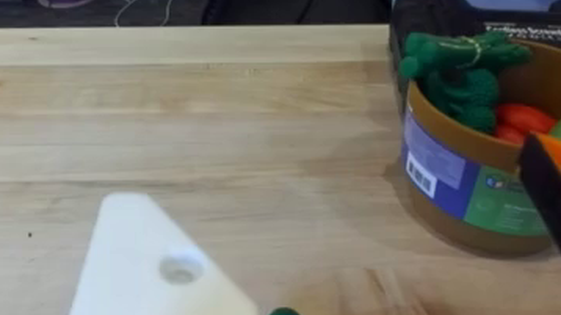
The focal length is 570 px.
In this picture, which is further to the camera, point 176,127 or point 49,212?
point 176,127

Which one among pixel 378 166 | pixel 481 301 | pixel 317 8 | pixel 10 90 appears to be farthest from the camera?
pixel 317 8

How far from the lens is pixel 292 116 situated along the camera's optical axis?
20.27 inches

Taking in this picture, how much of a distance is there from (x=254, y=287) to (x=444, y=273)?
123 millimetres

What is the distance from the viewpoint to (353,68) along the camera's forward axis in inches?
22.93

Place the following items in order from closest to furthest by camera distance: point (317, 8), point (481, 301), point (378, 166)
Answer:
point (481, 301) → point (378, 166) → point (317, 8)

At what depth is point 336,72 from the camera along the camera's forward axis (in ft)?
1.890

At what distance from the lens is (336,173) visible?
17.86 inches

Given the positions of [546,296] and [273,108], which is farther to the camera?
[273,108]

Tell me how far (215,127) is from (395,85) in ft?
0.607

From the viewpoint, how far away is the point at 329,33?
64.4 cm

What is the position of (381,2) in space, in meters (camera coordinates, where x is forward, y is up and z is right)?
(1.563, 0.427, 0.277)

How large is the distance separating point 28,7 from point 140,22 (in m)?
0.638

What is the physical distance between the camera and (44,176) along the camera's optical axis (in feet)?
1.455

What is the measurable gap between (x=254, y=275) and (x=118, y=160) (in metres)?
0.162

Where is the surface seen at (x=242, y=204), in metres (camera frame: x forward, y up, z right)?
(0.424, -0.035, -0.029)

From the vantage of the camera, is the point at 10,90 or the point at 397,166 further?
the point at 10,90

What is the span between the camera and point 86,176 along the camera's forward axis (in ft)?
1.460

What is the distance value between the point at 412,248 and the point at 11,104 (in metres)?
0.379

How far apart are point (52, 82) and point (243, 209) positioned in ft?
0.870

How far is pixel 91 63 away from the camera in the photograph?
1.914ft

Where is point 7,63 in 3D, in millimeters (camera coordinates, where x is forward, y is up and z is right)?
(580, 98, -286)

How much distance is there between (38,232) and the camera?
1.298 feet
